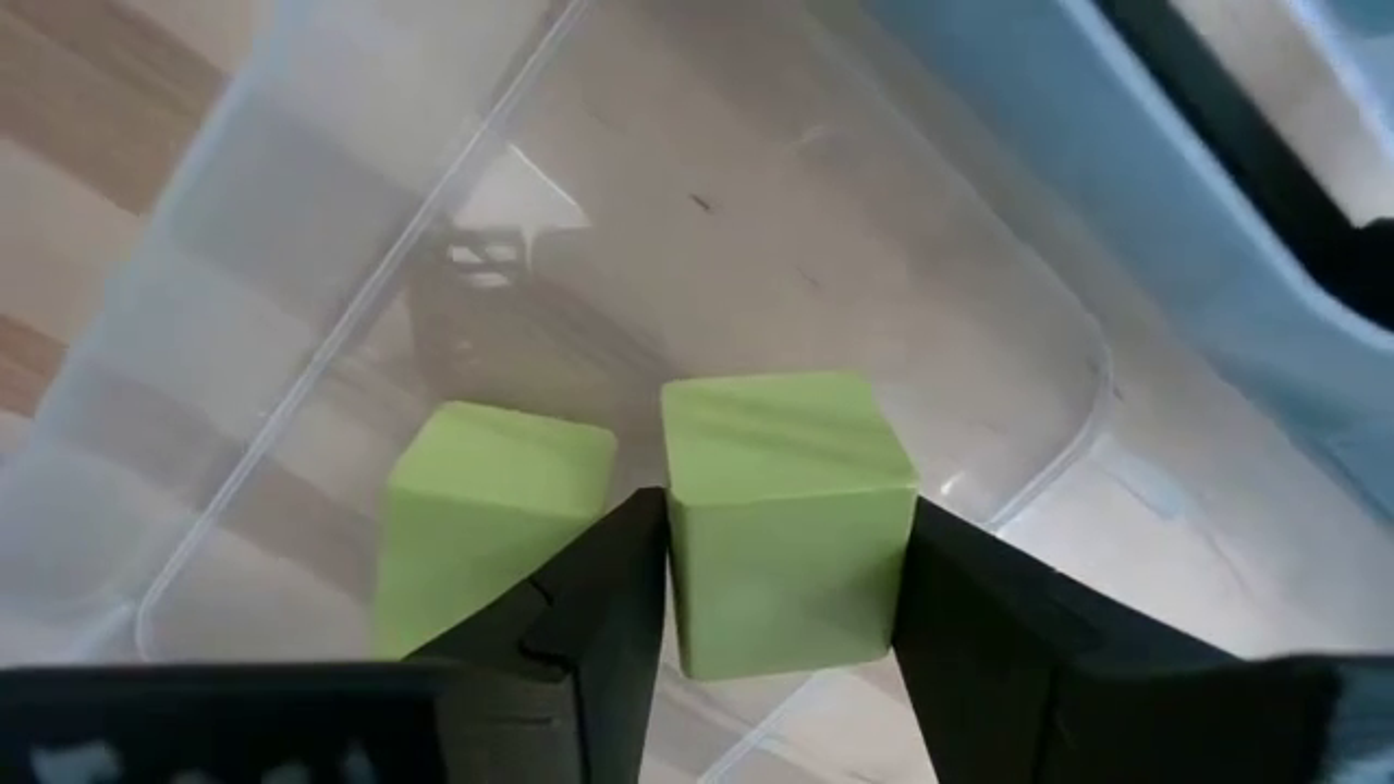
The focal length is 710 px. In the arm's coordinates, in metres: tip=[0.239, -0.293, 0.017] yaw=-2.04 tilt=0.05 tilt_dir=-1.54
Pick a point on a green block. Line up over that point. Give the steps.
Green block: pixel (787, 534)
Where the gripper would land: (779, 514)
Error right in the picture ≈ -0.002 m
Error up in the picture ≈ 0.009 m (measured parallel to the ground, though from here the point appears below the landing spot)
Picture right, in the arm's axes = (cos(yaw), sin(yaw)) = (cos(-2.04), sin(-2.04)) = (-0.452, -0.892)
Picture up, in the arm's axes = (-sin(yaw), cos(yaw)) = (0.892, -0.452)
Move = error right * picture right + error up * picture up = -0.002 * (-0.452, -0.892) + 0.009 * (0.892, -0.452) = (0.009, -0.002) m
Target = tip + move = (0.239, -0.293) + (0.009, -0.002) = (0.248, -0.295) m
Length of the move = sqrt(0.009^2 + (-0.002)^2) = 0.009 m
Lined up to begin with (within 0.02 m)? 0.009 < 0.02, so yes
